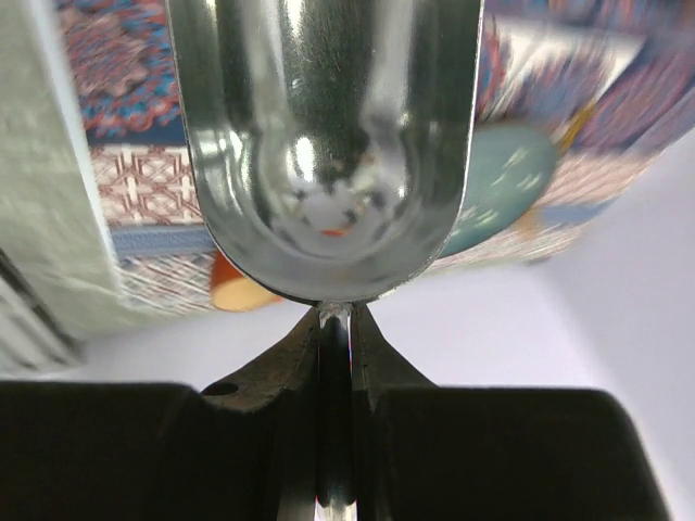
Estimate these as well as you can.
I'm trying to figure out how much farther back the spot at pixel (289, 308) is than the spot at pixel (161, 34). Any idea? I need it in cm. About 37.0 cm.
Would you say the spot at pixel (544, 125) is behind the spot at pixel (305, 361), depth-wise, from the camera's view? Write 1 for yes and 0 for no. 1
Quick check: how far is the spot at pixel (21, 360) from the spot at pixel (289, 308)? I need it in cm. About 30.9 cm.
